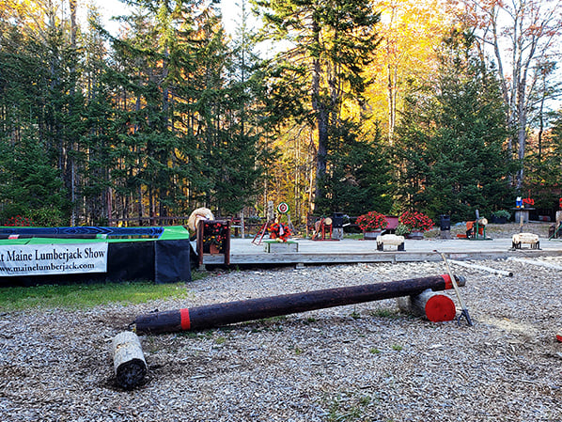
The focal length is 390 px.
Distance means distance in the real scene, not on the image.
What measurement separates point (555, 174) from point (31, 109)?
2544 centimetres

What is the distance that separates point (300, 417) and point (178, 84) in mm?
14522

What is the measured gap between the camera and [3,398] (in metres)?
2.55

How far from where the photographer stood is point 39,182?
1307 cm

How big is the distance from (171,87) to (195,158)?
296 centimetres

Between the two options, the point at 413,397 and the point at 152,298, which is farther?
the point at 152,298

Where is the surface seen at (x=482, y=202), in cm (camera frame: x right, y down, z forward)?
(873, -36, 1691)

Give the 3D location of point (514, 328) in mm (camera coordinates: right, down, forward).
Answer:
(2497, 1258, 4161)

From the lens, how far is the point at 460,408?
2495 millimetres

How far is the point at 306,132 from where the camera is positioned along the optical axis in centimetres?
2353

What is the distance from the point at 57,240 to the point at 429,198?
15854 mm

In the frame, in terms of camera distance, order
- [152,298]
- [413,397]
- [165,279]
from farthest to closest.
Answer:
[165,279] > [152,298] > [413,397]

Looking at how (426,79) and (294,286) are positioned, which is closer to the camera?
(294,286)

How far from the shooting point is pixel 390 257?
8.37 meters

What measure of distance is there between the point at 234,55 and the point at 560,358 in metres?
17.4

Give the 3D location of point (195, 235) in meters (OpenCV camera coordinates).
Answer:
(-1.89, 0.54, 8.53)

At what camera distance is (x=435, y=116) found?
63.5 feet

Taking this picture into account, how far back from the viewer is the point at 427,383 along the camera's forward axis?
282cm

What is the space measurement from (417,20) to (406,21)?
0.71 meters

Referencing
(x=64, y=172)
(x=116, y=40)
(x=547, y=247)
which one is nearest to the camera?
(x=547, y=247)

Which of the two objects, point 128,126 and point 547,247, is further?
point 128,126

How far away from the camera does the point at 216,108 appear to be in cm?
1701

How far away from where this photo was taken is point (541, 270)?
25.0 feet
